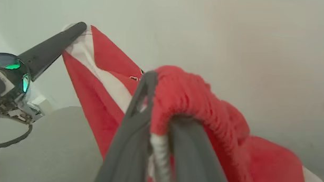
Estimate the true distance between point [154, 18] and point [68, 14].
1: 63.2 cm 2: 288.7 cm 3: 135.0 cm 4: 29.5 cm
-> 4
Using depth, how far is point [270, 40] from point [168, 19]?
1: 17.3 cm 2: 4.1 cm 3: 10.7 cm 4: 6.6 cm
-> 1
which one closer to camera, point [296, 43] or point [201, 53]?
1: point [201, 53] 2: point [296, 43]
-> 2
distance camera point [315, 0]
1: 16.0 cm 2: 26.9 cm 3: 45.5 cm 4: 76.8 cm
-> 2
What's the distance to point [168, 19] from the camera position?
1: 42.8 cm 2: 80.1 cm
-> 1
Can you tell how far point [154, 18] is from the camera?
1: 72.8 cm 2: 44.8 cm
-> 2
